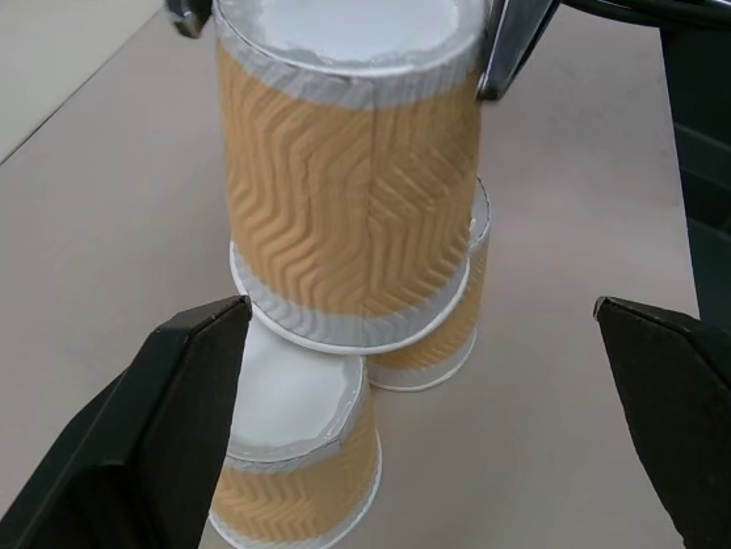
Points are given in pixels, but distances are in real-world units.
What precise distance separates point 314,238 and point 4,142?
284 millimetres

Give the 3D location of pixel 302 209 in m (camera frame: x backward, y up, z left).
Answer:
(-0.111, 0.014, 0.013)

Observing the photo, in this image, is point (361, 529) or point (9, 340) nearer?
point (361, 529)

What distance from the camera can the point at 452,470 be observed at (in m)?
0.205

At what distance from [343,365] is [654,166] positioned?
27.7 centimetres

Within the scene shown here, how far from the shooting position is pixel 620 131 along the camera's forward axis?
343mm

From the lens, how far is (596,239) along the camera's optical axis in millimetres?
284

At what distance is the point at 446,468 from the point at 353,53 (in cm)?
16.7

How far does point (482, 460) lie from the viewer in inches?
8.20

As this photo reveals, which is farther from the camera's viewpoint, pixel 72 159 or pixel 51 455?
pixel 72 159

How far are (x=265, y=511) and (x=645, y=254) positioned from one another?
23.6cm

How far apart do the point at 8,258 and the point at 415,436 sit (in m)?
0.216

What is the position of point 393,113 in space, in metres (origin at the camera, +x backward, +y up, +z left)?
(-0.096, 0.030, -0.005)

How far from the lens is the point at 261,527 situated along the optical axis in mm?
164

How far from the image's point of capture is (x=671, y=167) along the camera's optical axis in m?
0.325

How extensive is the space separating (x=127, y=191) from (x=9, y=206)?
0.197 ft

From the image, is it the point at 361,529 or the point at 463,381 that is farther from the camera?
the point at 463,381

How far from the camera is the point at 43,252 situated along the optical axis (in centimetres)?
26.1

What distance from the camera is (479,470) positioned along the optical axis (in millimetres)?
206

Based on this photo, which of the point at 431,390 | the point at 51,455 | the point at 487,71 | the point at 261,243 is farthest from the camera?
the point at 431,390

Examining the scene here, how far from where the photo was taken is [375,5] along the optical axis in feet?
0.327

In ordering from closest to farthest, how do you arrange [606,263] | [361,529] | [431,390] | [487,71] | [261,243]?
[487,71] < [261,243] < [361,529] < [431,390] < [606,263]

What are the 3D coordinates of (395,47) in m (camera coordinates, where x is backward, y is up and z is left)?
(-0.093, 0.040, -0.005)
